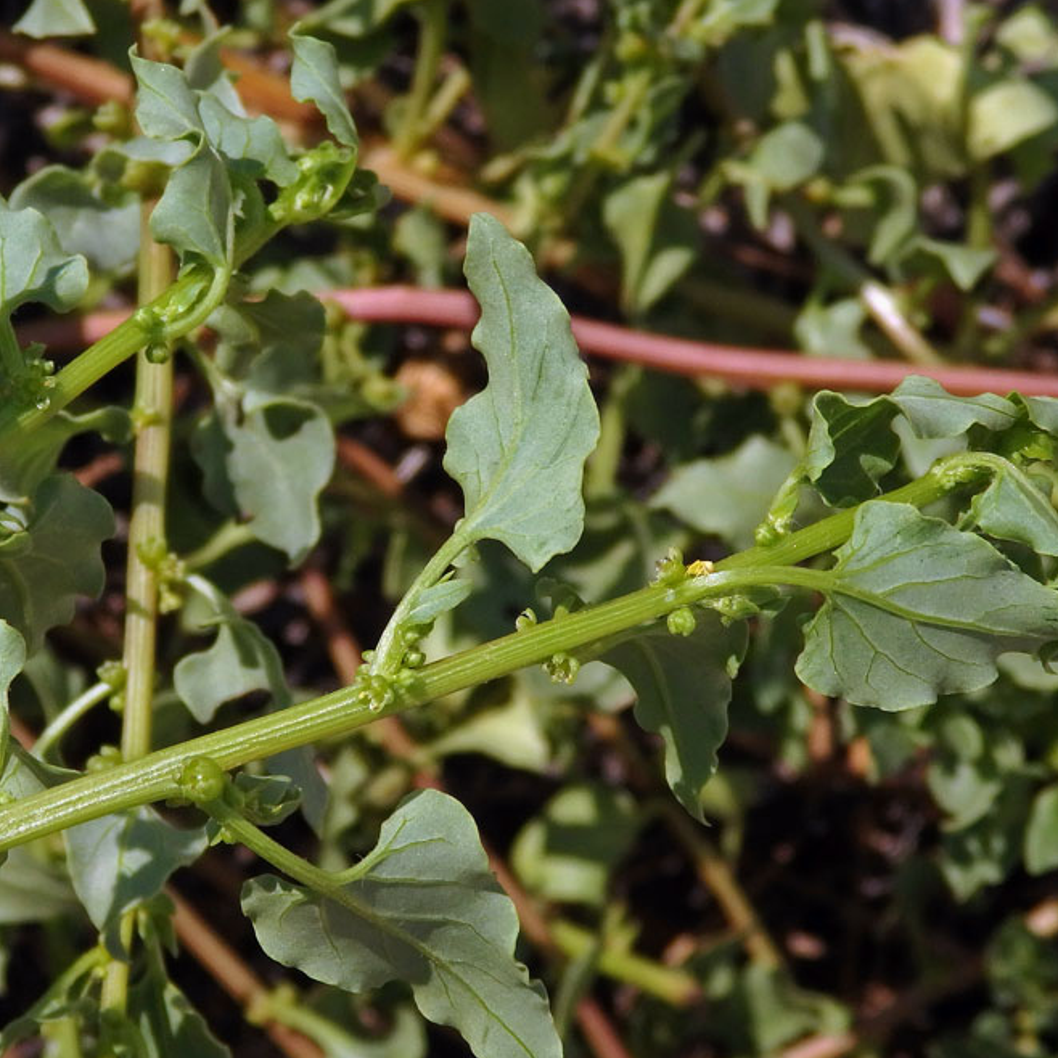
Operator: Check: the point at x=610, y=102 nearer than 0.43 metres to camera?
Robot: Yes
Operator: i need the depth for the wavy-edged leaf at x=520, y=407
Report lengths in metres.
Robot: Looks like 0.213 metres.
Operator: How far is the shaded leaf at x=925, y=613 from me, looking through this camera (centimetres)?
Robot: Maybe 19.7 centimetres.
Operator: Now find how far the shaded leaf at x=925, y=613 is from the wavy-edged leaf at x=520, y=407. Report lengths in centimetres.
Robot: Somewhere around 3.5 centimetres.
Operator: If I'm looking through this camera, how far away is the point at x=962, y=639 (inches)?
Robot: Depth: 7.8 inches.
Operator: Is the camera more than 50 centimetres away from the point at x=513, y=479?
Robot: No
